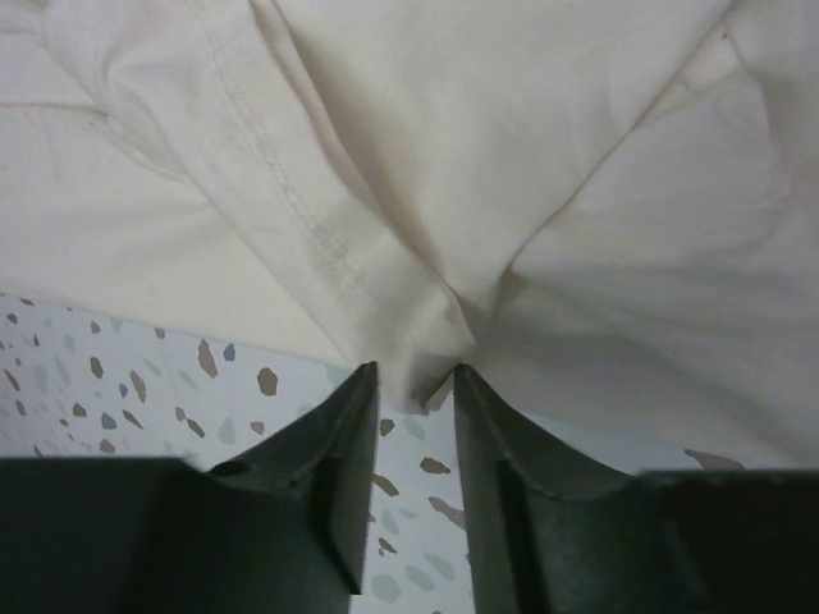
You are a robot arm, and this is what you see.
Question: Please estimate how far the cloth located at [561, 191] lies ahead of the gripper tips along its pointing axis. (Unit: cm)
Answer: 3.3 cm

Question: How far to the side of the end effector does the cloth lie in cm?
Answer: Right: 4.0 cm

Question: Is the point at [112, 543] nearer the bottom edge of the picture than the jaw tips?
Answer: Yes

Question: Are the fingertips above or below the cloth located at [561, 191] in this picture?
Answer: Below

